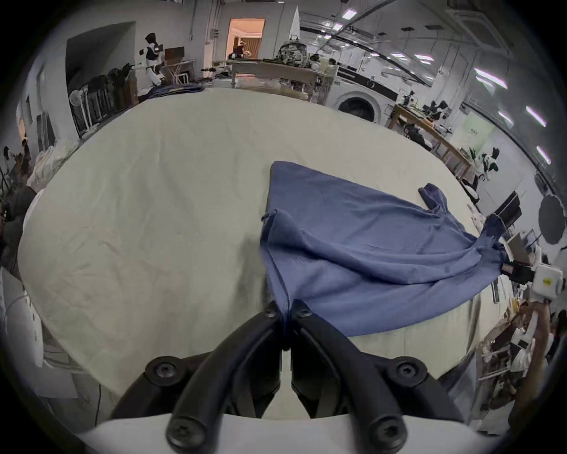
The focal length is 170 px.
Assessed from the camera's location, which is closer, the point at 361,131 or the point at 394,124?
the point at 361,131

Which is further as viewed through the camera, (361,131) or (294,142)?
(361,131)

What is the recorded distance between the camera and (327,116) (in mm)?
625

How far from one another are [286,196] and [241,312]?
0.165m

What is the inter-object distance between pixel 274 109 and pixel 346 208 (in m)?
0.516

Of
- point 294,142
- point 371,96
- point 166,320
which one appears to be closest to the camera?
point 166,320

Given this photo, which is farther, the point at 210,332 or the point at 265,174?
the point at 265,174

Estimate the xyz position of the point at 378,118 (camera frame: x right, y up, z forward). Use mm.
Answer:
(851, 988, 1155)

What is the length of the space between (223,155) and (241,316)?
0.286 meters

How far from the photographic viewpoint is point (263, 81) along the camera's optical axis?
1342 mm

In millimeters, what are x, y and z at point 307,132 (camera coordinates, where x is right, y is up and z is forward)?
(72, 285, 449)

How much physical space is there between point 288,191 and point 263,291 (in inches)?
5.41

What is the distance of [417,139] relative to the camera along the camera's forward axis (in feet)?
9.433

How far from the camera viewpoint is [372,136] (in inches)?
23.42

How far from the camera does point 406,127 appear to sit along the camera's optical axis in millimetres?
3612

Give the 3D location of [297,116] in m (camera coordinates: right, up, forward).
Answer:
(0.051, 0.401, 0.525)

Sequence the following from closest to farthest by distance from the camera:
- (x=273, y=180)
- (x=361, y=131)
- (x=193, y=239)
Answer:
(x=193, y=239), (x=273, y=180), (x=361, y=131)

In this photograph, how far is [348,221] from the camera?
0.829ft

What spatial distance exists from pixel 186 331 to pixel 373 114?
1754mm

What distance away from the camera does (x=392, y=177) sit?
1.362ft

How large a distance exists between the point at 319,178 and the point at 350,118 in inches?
28.33

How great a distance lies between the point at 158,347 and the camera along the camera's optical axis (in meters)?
0.118

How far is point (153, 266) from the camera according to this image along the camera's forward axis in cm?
16.3
